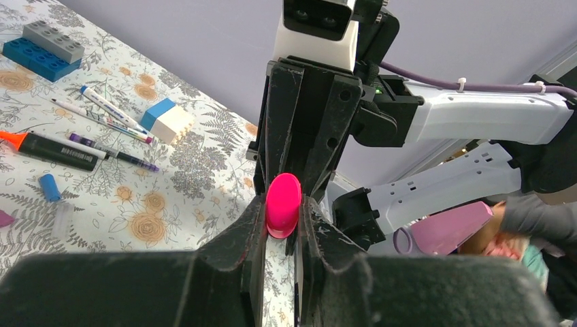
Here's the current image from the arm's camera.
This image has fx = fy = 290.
Q1. Find the depth of point <220, 298>.
A) 2.7 cm
B) 5.7 cm
C) 12.4 cm
A1. B

Q2. Length of the straight line joining point <255, 127> and point <242, 52>?
A) 16.8 cm
B) 4.6 cm
C) 8.8 cm
A2. A

Q3. What's the camera depth reading for point <71, 95>?
A) 42.4 cm
B) 20.4 cm
A3. A

Q4. Range to point <255, 127>?
A) 70.0 cm
B) 151.9 cm
C) 32.2 cm
A4. A

Q5. Is the camera more than 20 cm away from point <303, 201>?
A) Yes
B) No
A5. B

Q6. please estimate depth for point <424, 180>
A) 29.6 cm
B) 42.1 cm
C) 20.8 cm
A6. B

